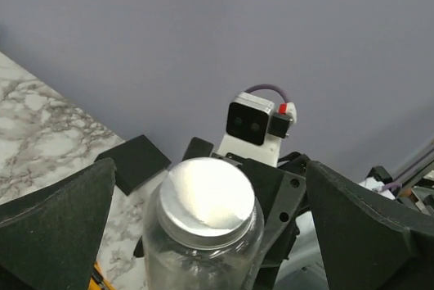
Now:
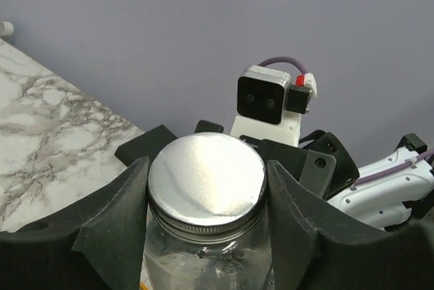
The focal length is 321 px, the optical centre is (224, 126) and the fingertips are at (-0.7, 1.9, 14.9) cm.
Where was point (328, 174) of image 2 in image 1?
[300, 193]
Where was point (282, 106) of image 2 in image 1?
[265, 130]
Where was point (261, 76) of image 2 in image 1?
[249, 103]
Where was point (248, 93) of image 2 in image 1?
[237, 116]
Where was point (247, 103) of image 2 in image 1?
[235, 125]
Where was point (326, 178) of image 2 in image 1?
[298, 197]
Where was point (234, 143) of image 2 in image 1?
[228, 168]
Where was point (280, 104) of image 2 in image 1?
[264, 128]
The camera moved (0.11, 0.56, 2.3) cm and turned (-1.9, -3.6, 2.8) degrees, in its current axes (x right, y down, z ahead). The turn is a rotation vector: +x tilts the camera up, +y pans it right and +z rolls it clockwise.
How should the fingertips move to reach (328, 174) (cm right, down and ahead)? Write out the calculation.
Same point in image 1: (300, 193)
Lens distortion: small
Corrected for the turn = (300, 193) rotated by (1.9, 3.6, -2.8) degrees = (324, 179)
Disparity in y = 179 - 174 = 5 px, too small to triangulate
Depth: about 22.6 cm
Right of the camera = (x - centre x) * depth / focal length = (328 - 224) * 22.6 / 321 = 7.3 cm
Down from the camera = (y - centre y) * depth / focal length = (174 - 126) * 22.6 / 321 = 3.4 cm
From the fingertips = (right, down, depth) - fingertips = (7.3, 3.4, 22.6) - (-0.7, 1.9, 14.9) = (8.0, 1.5, 7.7) cm
Between the fingers? no
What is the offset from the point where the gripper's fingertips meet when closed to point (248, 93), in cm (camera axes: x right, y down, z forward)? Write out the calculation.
Same point in image 1: (237, 116)
Lens distortion: too large to triangulate
Depth: about 26.2 cm
Right of the camera = (x - centre x) * depth / focal length = (248 - 224) * 26.2 / 321 = 2.0 cm
Down from the camera = (y - centre y) * depth / focal length = (93 - 126) * 26.2 / 321 = -2.7 cm
From the fingertips = (right, down, depth) - fingertips = (2.0, -2.7, 26.2) - (-0.7, 1.9, 14.9) = (2.7, -4.6, 11.3) cm
Between the fingers? no
